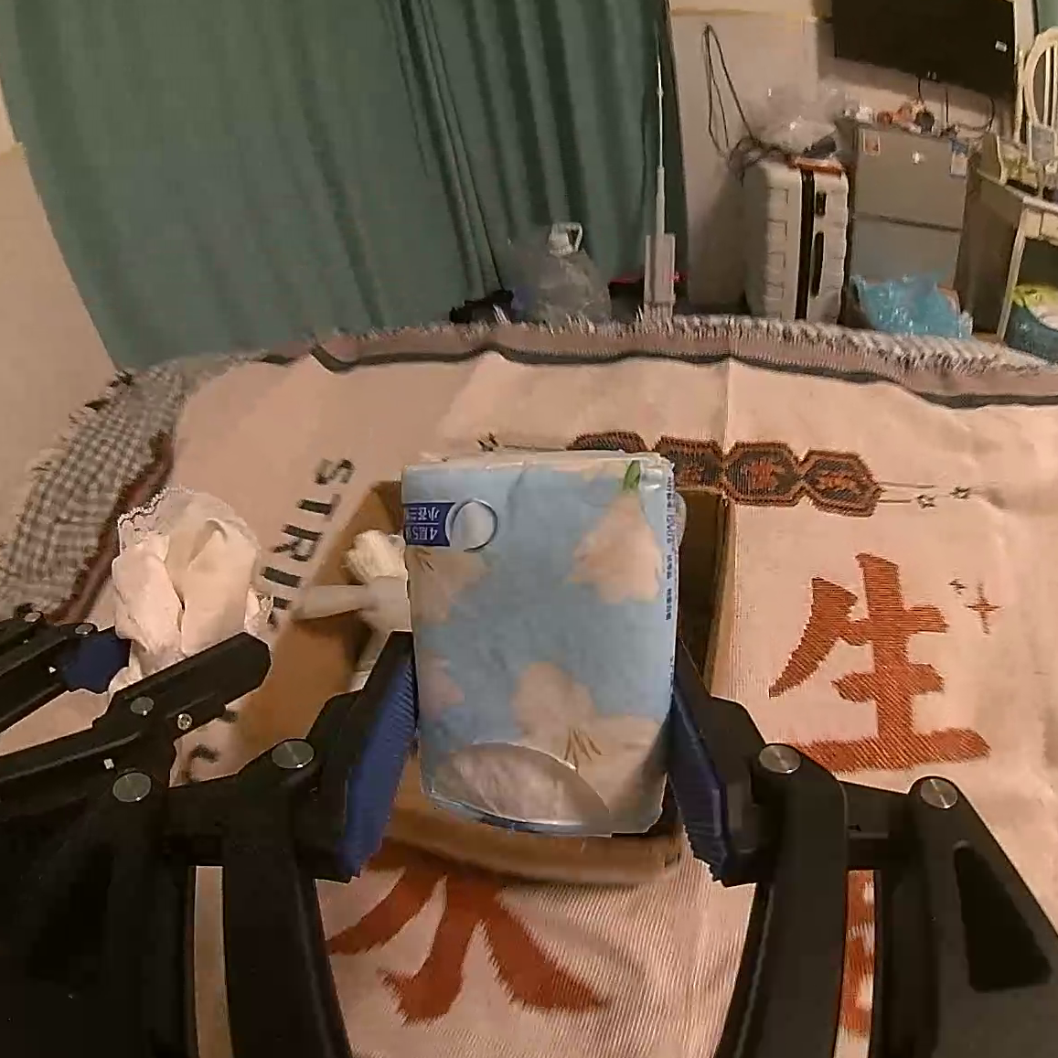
the small fridge located at [903, 190] to the blue tissue pack located at [542, 629] straight line:
72.0 in
the cloth located at [186, 579] to the cream blanket located at [949, 620] straight line:
17.1 in
the cream blanket located at [949, 620] depth:
12.2 in
the blue tissue pack located at [542, 629] - width:
2.0 in
greater camera distance (the cloth located at [186, 579], the small fridge located at [903, 190]):
The small fridge
